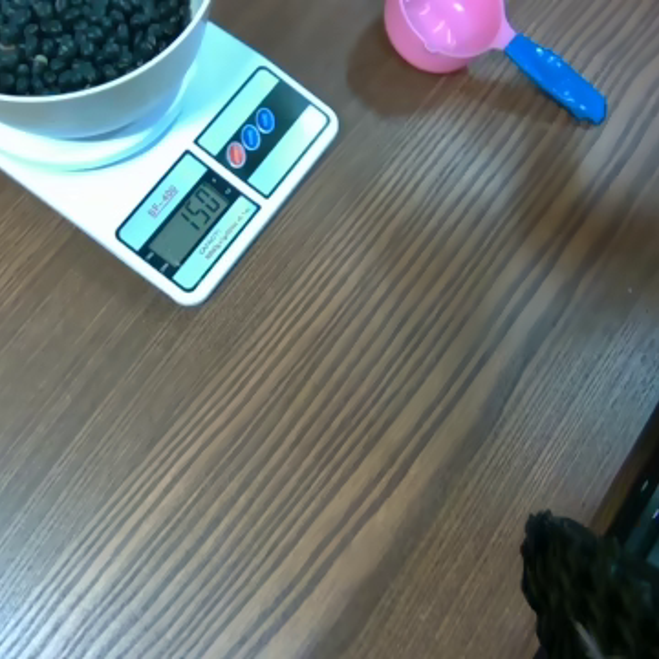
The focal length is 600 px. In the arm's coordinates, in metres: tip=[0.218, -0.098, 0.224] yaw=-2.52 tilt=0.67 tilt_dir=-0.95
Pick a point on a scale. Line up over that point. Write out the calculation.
Scale: at (172, 185)
Where the gripper would land: (256, 485)
Error right in the picture ≈ -0.050 m
Error up in the picture ≈ 0.166 m
Picture right, in the arm's axes = (cos(yaw), sin(yaw)) = (cos(-2.52), sin(-2.52)) = (-0.813, -0.582)
Picture up, in the arm's axes = (-sin(yaw), cos(yaw)) = (0.582, -0.813)
Move = error right * picture right + error up * picture up = -0.050 * (-0.813, -0.582) + 0.166 * (0.582, -0.813) = (0.137, -0.106) m
Target = tip + move = (0.218, -0.098) + (0.137, -0.106) = (0.355, -0.204) m
Length of the move = sqrt(0.137^2 + (-0.106)^2) = 0.173 m
Lined up before the move (within 0.02 m)? 0.173 >= 0.02, so no
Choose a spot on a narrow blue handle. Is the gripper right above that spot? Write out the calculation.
Narrow blue handle: at (555, 75)
Where the gripper would land: (256, 485)
Error right in the picture ≈ 0.182 m
Error up in the picture ≈ 0.249 m
Picture right, in the arm's axes = (cos(yaw), sin(yaw)) = (cos(-2.52), sin(-2.52)) = (-0.813, -0.582)
Picture up, in the arm's axes = (-sin(yaw), cos(yaw)) = (0.582, -0.813)
Move = error right * picture right + error up * picture up = 0.182 * (-0.813, -0.582) + 0.249 * (0.582, -0.813) = (-0.003, -0.308) m
Target = tip + move = (0.218, -0.098) + (-0.003, -0.308) = (0.215, -0.406) m
Length of the move = sqrt((-0.003)^2 + (-0.308)^2) = 0.308 m
Lined up (within 0.02 m)? 0.308 >= 0.02, so no
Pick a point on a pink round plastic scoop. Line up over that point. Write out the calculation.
Pink round plastic scoop: at (462, 28)
Where the gripper would land: (256, 485)
Error right in the picture ≈ 0.118 m
Error up in the picture ≈ 0.264 m
Picture right, in the arm's axes = (cos(yaw), sin(yaw)) = (cos(-2.52), sin(-2.52)) = (-0.813, -0.582)
Picture up, in the arm's axes = (-sin(yaw), cos(yaw)) = (0.582, -0.813)
Move = error right * picture right + error up * picture up = 0.118 * (-0.813, -0.582) + 0.264 * (0.582, -0.813) = (0.058, -0.283) m
Target = tip + move = (0.218, -0.098) + (0.058, -0.283) = (0.276, -0.381) m
Length of the move = sqrt(0.058^2 + (-0.283)^2) = 0.289 m
Lined up before the move (within 0.02 m)? 0.289 >= 0.02, so no
